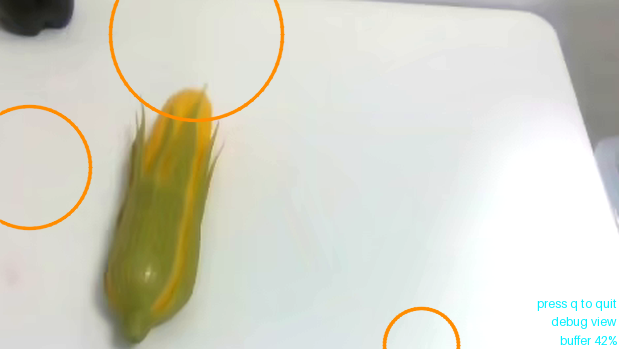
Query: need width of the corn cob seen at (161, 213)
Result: 0.05 m
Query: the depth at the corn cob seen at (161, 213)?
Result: 0.46 m
